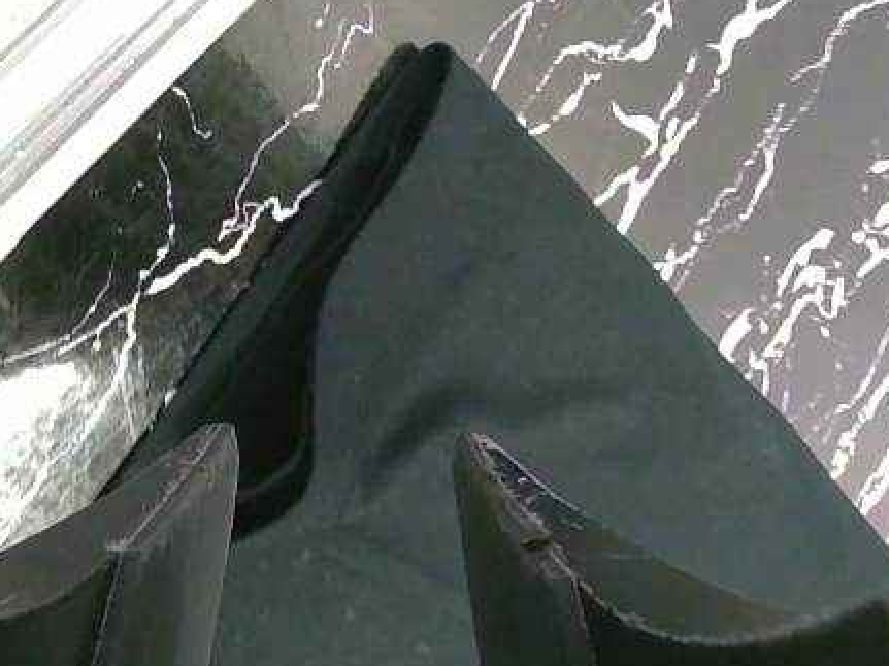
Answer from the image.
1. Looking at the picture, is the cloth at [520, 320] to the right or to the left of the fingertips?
right
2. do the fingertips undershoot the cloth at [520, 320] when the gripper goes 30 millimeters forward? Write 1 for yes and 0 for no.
1
